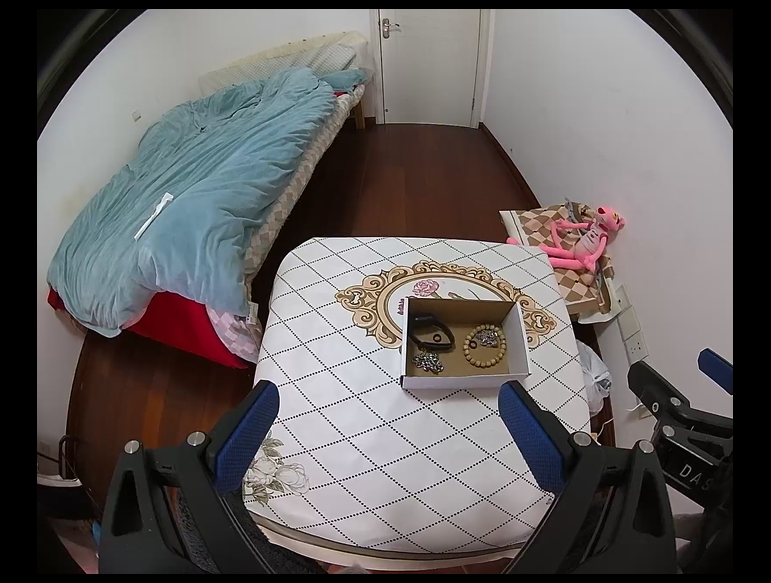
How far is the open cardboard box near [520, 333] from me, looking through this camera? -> approximately 36.5cm
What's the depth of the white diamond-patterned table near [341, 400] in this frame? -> approximately 38.6cm
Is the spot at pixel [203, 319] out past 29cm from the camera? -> yes
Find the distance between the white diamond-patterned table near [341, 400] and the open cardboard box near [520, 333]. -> approximately 28.9cm
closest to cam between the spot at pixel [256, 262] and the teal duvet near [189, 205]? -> the teal duvet near [189, 205]
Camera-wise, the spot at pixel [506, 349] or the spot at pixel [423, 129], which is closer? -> the spot at pixel [506, 349]
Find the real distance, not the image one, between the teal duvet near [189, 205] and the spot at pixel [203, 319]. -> approximately 26.3cm
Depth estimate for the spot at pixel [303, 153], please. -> approximately 80.1cm
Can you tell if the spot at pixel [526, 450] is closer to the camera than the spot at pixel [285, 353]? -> yes
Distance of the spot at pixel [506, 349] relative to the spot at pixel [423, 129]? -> approximately 221.9cm
